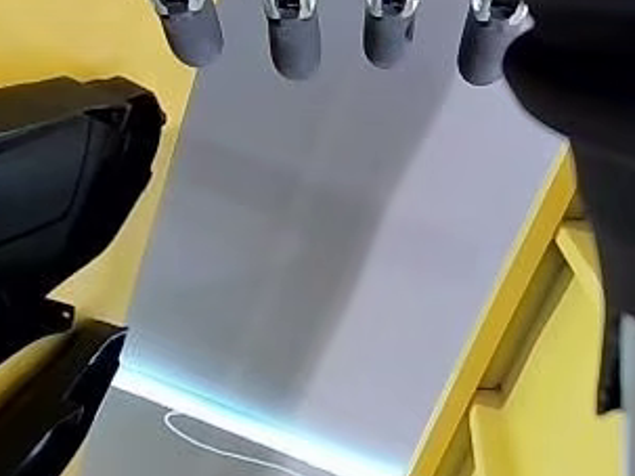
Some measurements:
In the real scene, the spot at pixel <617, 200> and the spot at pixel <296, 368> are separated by 43.4 in, point to point.
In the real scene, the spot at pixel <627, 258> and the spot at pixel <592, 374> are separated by 19.5 in, point to point.
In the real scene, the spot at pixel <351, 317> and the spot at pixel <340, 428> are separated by 8.6 in, point to point.
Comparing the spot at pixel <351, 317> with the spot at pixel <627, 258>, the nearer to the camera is the spot at pixel <627, 258>.
